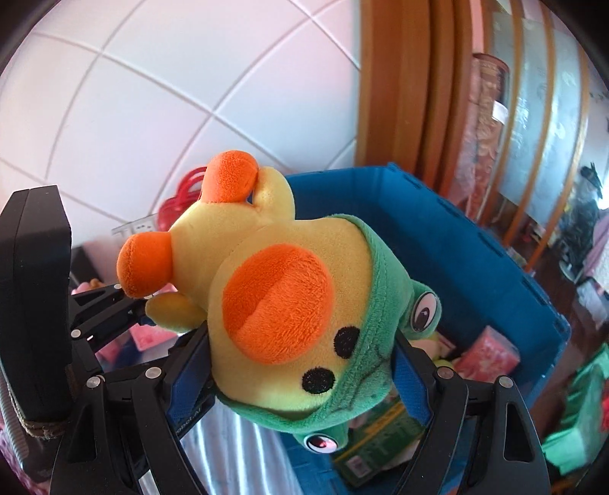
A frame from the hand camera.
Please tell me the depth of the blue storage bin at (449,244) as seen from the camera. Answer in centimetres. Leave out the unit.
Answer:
41.9
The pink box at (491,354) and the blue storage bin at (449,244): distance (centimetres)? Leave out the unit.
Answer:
24.0
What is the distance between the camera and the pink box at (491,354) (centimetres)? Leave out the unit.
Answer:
26.6
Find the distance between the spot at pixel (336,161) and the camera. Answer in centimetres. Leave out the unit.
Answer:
73.9
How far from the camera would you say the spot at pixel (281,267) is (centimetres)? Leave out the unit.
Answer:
9.2
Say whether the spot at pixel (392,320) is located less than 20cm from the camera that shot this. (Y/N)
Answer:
Y
